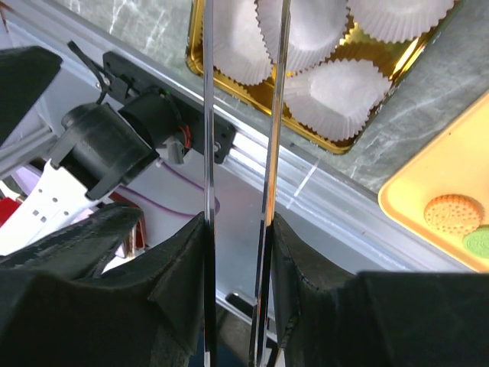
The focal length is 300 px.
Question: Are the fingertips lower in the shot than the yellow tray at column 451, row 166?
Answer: yes

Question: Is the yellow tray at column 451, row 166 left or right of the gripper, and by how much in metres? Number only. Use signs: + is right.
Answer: +0.189

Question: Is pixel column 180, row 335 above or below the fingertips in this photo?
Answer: below

